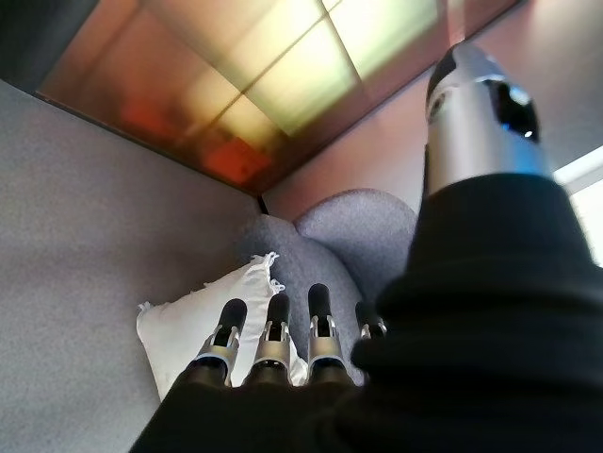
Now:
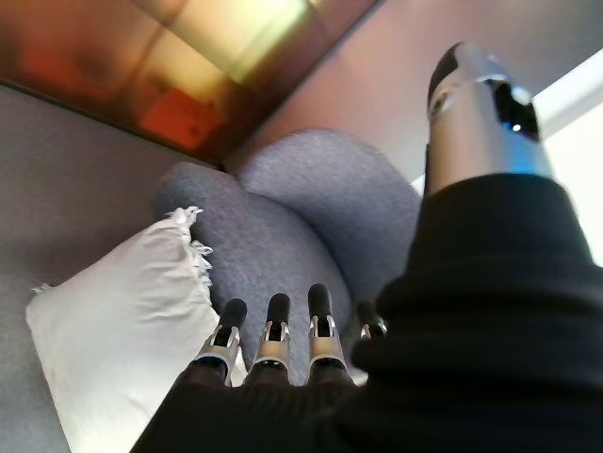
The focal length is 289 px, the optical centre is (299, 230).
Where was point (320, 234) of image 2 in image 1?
[351, 272]
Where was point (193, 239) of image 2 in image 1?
[272, 278]
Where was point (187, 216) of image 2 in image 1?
[269, 260]
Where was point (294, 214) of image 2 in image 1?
[332, 254]
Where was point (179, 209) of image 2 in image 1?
[266, 256]
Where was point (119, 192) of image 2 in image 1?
[189, 224]
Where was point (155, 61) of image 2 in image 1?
[226, 116]
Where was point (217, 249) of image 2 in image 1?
[288, 287]
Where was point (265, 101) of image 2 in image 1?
[307, 148]
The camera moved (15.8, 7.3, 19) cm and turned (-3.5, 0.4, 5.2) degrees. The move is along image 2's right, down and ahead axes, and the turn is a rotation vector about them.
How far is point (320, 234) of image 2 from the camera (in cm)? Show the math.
Match in image 1: (351, 272)
Lens distortion: small
With the camera's turn undone = (351, 272) rotated by (3.5, -0.4, -5.2) degrees = (351, 249)
Disparity in x = 351 − 320 = 31 px
Pixels from centre = 351 − 299 = 52 px
Depth = (focal length × move right − pixels from centre × move ahead) ÷ disparity = (289 × 15.8 − 52 × 19) ÷ 31 = (4566.2 − 988) ÷ 31 = 3578.2 ÷ 31 = 115.4 cm
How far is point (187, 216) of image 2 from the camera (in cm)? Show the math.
Match in image 1: (269, 260)
Lens distortion: small
With the camera's turn undone = (269, 260) rotated by (3.5, -0.4, -5.2) degrees = (269, 245)
Disparity in x = 269 − 187 = 82 px
Pixels from centre = 269 − 299 = -30 px
Depth = (focal length × move right − pixels from centre × move ahead) ÷ disparity = (289 × 15.8 − (-30) × 19) ÷ 82 = (4566.2 − (-570)) ÷ 82 = 5136.2 ÷ 82 = 62.6 cm
